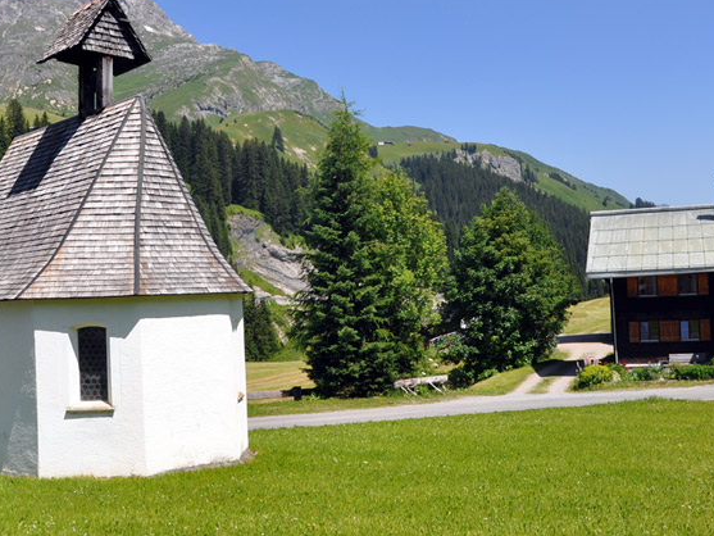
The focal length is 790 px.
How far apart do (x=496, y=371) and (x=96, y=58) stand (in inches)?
1232

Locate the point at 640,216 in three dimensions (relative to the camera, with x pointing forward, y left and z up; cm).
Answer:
(4944, -1781, 327)

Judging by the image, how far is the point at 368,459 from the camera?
17.9 metres

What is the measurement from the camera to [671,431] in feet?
66.7

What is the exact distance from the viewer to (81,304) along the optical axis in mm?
16767

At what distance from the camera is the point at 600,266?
45.2m

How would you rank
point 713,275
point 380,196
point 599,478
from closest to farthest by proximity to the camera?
point 599,478 < point 713,275 < point 380,196

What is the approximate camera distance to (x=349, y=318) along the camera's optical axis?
126ft

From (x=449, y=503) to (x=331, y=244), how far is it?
26895 millimetres

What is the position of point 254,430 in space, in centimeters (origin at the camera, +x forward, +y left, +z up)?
(2579, 331, -523)

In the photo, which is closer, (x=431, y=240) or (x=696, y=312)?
(x=696, y=312)

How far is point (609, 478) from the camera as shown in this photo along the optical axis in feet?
48.8

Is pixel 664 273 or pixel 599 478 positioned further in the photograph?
pixel 664 273

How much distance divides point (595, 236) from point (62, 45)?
3597 centimetres

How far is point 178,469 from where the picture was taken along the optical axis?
55.9ft

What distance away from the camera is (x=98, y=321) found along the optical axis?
661 inches

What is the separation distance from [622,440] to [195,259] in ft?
36.2

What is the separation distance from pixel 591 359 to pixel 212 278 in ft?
101

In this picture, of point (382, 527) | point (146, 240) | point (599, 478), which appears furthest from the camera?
point (146, 240)

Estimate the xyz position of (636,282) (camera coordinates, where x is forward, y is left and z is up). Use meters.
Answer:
(44.95, -15.94, -0.83)

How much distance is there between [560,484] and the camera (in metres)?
14.6

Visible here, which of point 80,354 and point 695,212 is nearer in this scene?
point 80,354

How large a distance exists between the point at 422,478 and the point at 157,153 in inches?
387
